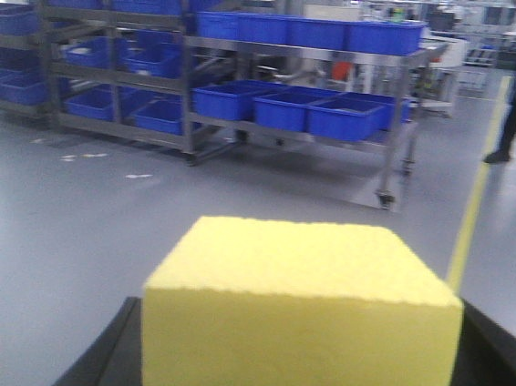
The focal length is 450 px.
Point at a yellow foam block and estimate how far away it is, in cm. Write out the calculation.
Pixel: (286, 330)
Endpoints: (143, 327), (459, 327)
Apparent size = 459 - 143 = 316 px
True size ≈ 5.5 cm
Depth = focal length · true size / apparent size = 450 · 5.5 / 316 = 7.8 cm
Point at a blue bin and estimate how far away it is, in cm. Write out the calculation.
Pixel: (341, 118)
Endpoints: (308, 115), (377, 123)
Apparent size = √((377 - 308)² + (123 - 115)²) = 69 px
True size ≈ 42.3 cm
Depth = focal length · true size / apparent size = 450 · 42.3 / 69 = 275.9 cm
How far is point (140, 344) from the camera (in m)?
0.09
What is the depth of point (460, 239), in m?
2.33
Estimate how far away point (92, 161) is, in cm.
317.5
